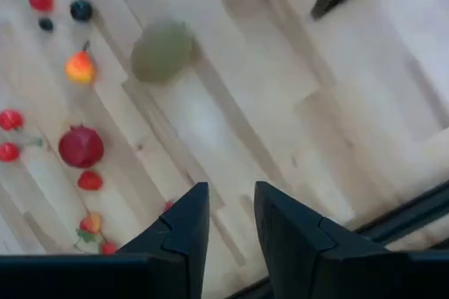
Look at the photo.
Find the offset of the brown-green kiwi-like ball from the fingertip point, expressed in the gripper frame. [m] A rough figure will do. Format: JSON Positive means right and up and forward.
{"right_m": -0.06, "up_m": 0.05, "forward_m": 0.19}
